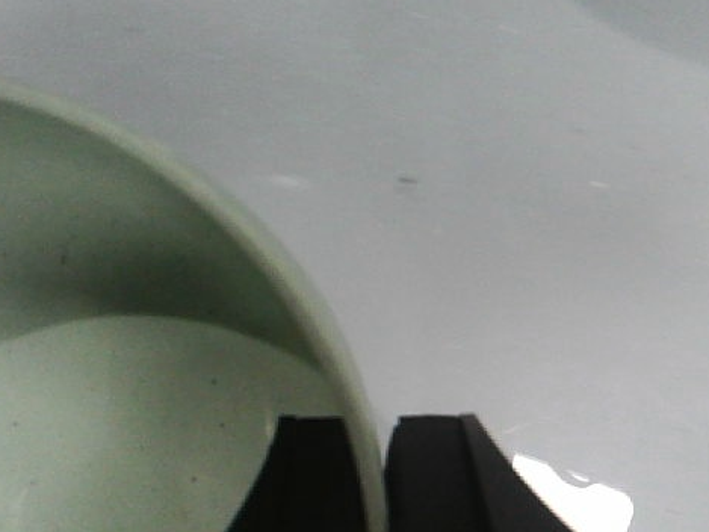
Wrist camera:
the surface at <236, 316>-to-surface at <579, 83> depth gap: 2.5 centimeters.
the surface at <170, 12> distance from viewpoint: 19.9 centimeters.
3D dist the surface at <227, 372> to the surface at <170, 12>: 9.9 centimeters.
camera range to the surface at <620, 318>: 19.0 centimeters.
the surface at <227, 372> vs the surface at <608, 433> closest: The surface at <227, 372>.
